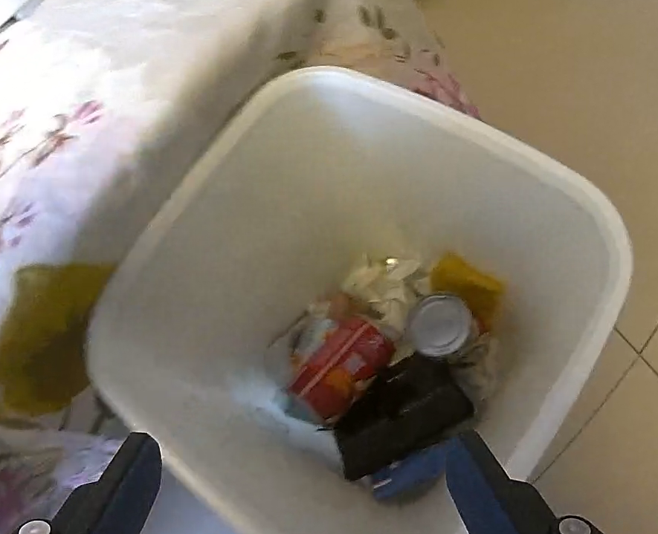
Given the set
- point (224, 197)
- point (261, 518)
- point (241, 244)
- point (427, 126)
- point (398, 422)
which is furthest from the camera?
point (398, 422)

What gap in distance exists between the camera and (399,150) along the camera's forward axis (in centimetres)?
26.5

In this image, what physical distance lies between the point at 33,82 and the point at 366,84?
229 millimetres

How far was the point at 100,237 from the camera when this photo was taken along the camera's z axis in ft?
0.668

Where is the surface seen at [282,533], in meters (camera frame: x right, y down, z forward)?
(-0.019, 0.113, 0.171)

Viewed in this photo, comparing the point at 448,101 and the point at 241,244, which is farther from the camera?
the point at 448,101

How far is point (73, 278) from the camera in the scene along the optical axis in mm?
200

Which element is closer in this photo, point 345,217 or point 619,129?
point 345,217

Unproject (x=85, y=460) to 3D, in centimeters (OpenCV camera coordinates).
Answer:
(-17.4, 13.5, 27.2)

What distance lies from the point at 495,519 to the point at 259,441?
0.794 feet

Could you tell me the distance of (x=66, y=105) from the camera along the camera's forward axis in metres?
0.227

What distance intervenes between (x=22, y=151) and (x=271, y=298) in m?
0.215

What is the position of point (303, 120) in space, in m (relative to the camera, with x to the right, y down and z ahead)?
(-0.015, -0.089, 0.268)

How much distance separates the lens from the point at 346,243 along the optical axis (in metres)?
0.408

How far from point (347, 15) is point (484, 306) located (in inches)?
9.00

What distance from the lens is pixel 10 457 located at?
0.689 ft

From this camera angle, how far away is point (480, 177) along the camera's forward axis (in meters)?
0.236

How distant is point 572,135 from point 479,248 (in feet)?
1.022

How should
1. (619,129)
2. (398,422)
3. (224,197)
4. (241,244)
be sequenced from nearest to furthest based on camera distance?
(224,197) < (241,244) < (398,422) < (619,129)

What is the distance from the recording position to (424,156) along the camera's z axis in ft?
0.836

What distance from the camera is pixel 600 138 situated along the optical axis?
478mm

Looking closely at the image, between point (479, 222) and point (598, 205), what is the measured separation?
0.092 metres

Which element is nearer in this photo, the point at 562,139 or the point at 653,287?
the point at 653,287
